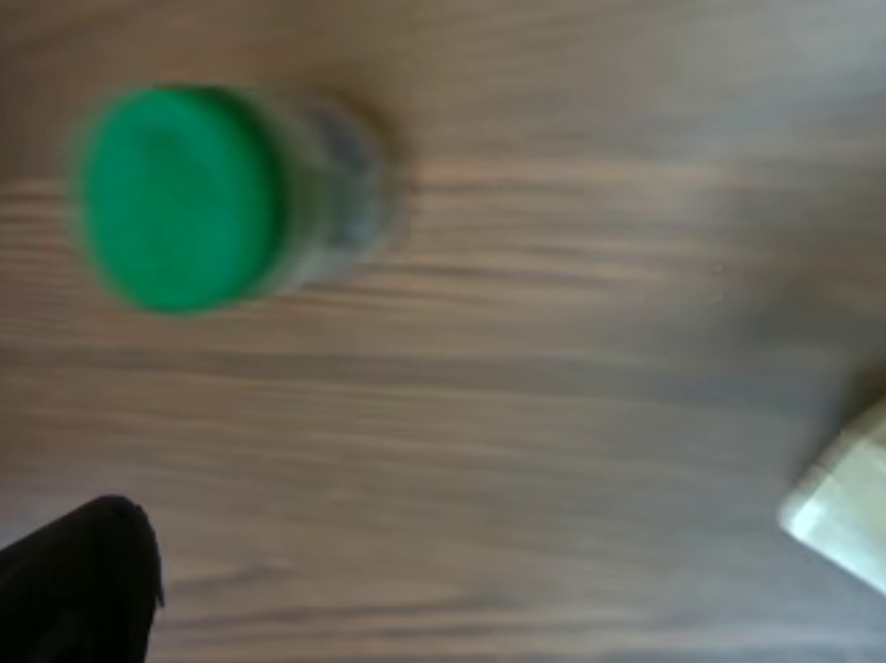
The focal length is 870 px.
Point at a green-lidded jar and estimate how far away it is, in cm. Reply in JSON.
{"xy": [234, 181], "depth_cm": 23.6}
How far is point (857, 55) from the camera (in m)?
0.262
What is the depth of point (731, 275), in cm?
28.3
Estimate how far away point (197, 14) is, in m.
0.335
